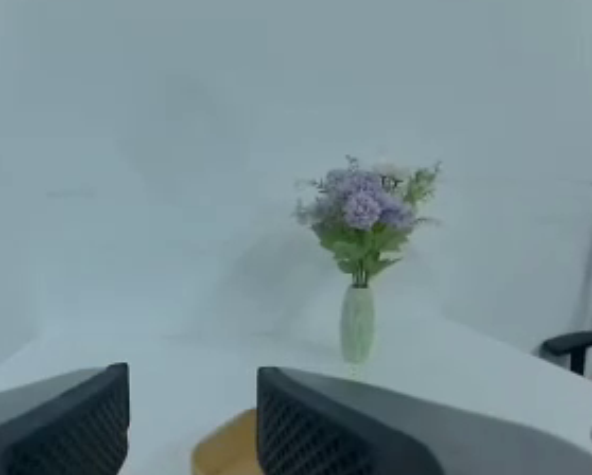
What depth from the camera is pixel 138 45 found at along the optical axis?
554 millimetres

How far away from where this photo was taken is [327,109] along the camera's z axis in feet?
2.229

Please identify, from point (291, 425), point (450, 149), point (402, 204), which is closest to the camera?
point (291, 425)

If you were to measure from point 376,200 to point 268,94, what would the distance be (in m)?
0.362

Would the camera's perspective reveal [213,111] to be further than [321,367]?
Yes

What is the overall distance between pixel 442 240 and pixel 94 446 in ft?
2.671

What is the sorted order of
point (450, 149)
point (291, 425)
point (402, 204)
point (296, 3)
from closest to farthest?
point (291, 425), point (402, 204), point (296, 3), point (450, 149)

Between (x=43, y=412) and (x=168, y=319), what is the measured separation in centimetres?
59.9

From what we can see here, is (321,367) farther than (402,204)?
Yes

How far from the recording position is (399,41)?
2.388ft

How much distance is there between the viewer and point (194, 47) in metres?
0.589

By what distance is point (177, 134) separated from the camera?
591mm

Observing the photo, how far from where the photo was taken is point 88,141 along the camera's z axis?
1.762 feet

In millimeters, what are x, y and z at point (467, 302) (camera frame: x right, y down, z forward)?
(437, 161, 816)

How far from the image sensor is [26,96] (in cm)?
48.6

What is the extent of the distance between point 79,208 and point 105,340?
0.279 meters

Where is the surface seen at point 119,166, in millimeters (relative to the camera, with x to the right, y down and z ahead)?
(-346, -143, 561)

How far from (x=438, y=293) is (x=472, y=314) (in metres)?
0.135

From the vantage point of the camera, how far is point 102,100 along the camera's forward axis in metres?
0.540

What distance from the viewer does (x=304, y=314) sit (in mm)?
689

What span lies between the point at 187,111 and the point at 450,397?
2.193 feet

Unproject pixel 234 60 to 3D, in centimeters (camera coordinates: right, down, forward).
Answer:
(-11.3, -37.6, 61.6)

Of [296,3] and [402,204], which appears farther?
[296,3]
